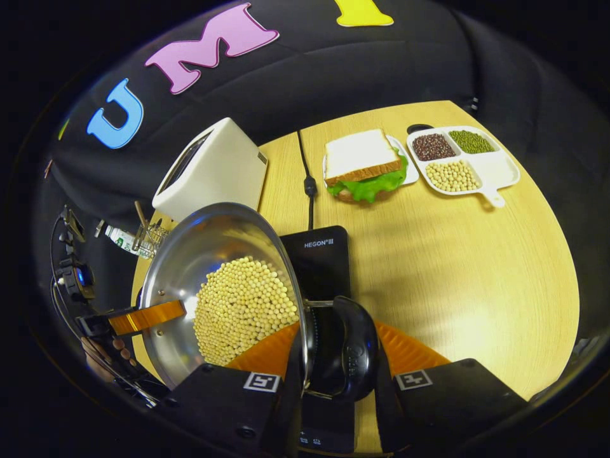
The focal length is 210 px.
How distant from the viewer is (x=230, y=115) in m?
0.530

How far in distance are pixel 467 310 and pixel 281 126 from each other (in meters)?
0.691

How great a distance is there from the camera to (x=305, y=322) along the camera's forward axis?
0.108 metres

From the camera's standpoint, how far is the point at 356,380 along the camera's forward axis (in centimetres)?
7.2

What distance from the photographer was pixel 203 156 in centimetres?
26.6

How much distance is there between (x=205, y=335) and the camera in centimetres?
21.1

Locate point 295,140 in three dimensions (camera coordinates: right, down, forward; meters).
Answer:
(-0.031, -0.247, 0.463)

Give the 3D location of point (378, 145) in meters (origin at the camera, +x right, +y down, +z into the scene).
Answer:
(0.099, -0.135, 0.255)

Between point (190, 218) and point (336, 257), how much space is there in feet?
0.589

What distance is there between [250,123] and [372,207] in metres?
0.542

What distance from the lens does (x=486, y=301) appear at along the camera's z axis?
13.4 cm

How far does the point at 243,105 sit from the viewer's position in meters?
0.505

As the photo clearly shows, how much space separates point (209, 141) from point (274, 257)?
0.250m

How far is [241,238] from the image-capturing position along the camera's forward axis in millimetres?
225

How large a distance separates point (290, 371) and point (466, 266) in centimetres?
20.5

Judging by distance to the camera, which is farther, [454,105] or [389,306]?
[454,105]

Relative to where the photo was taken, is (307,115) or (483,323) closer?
(483,323)

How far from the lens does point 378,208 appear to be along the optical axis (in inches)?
10.19

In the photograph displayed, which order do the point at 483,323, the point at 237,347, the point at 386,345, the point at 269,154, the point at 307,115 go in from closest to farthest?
the point at 386,345, the point at 483,323, the point at 237,347, the point at 269,154, the point at 307,115

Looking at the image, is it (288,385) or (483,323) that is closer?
(288,385)

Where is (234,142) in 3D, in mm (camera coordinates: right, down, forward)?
(-138, -181, 338)

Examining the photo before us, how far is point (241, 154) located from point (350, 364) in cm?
39.4

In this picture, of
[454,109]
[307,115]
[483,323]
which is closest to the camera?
[483,323]
